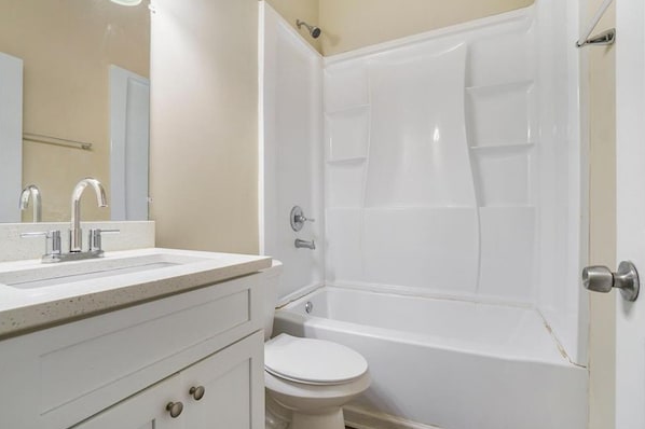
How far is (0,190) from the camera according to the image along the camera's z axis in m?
0.82

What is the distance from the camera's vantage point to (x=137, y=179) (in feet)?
3.80

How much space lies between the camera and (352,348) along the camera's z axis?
1408 mm

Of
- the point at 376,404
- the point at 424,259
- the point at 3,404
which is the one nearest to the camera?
the point at 3,404

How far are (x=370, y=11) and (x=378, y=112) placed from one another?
0.76 meters

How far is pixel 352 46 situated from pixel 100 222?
6.72ft

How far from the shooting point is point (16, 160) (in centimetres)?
86

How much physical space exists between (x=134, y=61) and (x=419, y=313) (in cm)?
200

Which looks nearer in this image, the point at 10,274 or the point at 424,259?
the point at 10,274

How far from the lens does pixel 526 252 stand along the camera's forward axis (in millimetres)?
1798

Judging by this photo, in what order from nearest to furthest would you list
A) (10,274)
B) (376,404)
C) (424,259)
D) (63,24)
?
(10,274) → (63,24) → (376,404) → (424,259)

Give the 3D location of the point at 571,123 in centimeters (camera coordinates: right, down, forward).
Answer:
(102, -37, 124)

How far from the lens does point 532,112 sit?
1.79 meters

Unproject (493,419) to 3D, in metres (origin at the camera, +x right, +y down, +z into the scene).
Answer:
(0.67, 0.81, 1.20)

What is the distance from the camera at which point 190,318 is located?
67cm

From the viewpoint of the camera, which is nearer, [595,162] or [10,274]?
[10,274]

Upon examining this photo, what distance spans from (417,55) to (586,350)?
1869 millimetres

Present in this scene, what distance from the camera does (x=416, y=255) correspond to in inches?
81.4

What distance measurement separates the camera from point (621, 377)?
512 mm

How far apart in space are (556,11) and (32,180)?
220cm

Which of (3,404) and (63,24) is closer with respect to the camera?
(3,404)

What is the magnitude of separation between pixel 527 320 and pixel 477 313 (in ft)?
0.85

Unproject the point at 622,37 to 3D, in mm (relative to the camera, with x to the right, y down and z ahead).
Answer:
(507, -300, 508)
